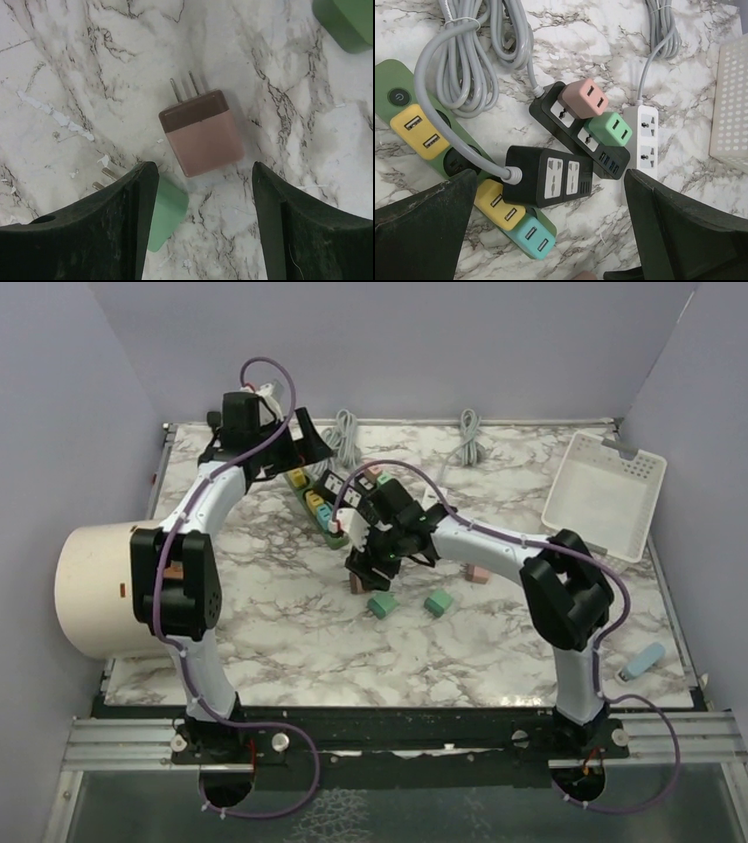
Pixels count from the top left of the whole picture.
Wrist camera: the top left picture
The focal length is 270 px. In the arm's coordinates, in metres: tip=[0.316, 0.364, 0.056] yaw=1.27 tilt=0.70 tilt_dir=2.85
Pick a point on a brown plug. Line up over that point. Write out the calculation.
Brown plug: pixel (202, 134)
Going straight down, the gripper lands at: (204, 161)
Offset right in the picture ≈ -0.001 m
Offset up in the picture ≈ 0.016 m
Picture right, in the arm's axes = (cos(yaw), sin(yaw)) = (cos(1.27), sin(1.27)) = (0.296, 0.955)
Picture up, in the arm's axes = (-sin(yaw), cos(yaw)) = (-0.955, 0.296)
Move = offset right * picture right + offset up * picture up = -0.001 * (0.296, 0.955) + 0.016 * (-0.955, 0.296) = (-0.016, 0.004) m
Goal = tip + move = (0.316, 0.364) + (-0.016, 0.004) = (0.300, 0.368) m
Distance to move = sqrt((-0.016)^2 + 0.004^2) = 0.016 m
Lined up before moving (within 0.02 m)? 0.016 < 0.02, so yes
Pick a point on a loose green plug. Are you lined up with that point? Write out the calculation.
Loose green plug: pixel (166, 215)
Going straight down, the gripper lands at: (204, 161)
Offset right in the picture ≈ -0.026 m
Offset up in the picture ≈ -0.036 m
Picture right, in the arm's axes = (cos(yaw), sin(yaw)) = (cos(1.27), sin(1.27)) = (0.296, 0.955)
Picture up, in the arm's axes = (-sin(yaw), cos(yaw)) = (-0.955, 0.296)
Move = offset right * picture right + offset up * picture up = -0.026 * (0.296, 0.955) + (-0.036) * (-0.955, 0.296) = (0.027, -0.035) m
Goal = tip + move = (0.316, 0.364) + (0.027, -0.035) = (0.343, 0.329) m
Distance to move = sqrt(0.027^2 + (-0.035)^2) = 0.044 m
Lined up (within 0.02 m)? 0.044 >= 0.02, so no
